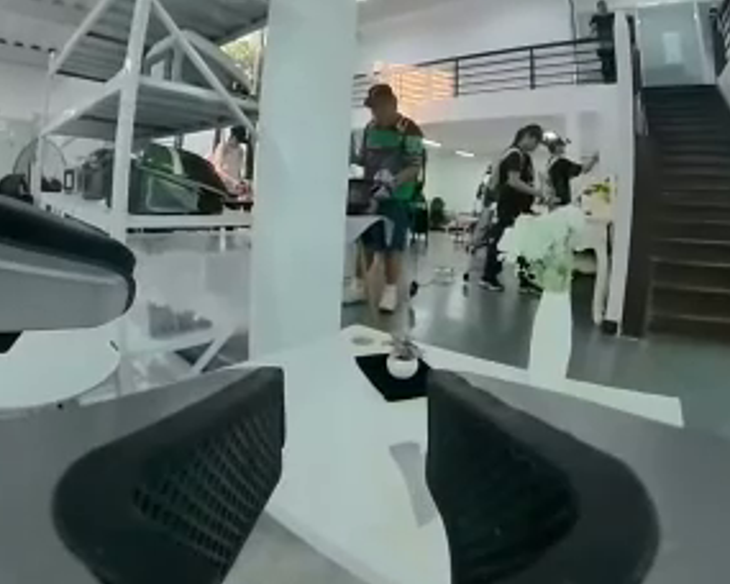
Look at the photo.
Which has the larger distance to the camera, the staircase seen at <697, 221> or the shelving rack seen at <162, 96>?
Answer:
Comparing how far the staircase seen at <697, 221> and the shelving rack seen at <162, 96> are from the camera, the farther is the staircase.
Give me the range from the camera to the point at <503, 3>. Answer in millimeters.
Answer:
The z-distance from the camera to the point at <503, 3> is 5306 millimeters.
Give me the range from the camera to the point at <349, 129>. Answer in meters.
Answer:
The distance from the camera to the point at <349, 129> is 1.271 meters.
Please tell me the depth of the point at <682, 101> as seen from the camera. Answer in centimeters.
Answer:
The point at <682, 101> sits 375.1 centimeters from the camera.
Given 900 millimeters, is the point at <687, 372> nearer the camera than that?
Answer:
no
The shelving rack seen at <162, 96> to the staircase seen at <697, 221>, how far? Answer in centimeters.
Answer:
In the real scene, the shelving rack seen at <162, 96> and the staircase seen at <697, 221> are separated by 371.4 centimeters, point to point.
